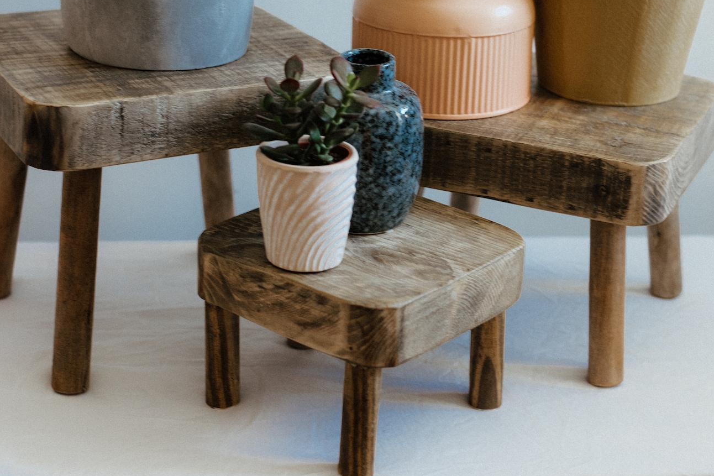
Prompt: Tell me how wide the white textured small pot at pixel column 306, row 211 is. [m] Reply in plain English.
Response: About 0.069 m across.

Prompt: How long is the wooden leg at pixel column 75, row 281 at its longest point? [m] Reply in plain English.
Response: 0.162 m.

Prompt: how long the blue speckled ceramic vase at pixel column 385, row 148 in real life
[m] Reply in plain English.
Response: 0.123 m, roughly.

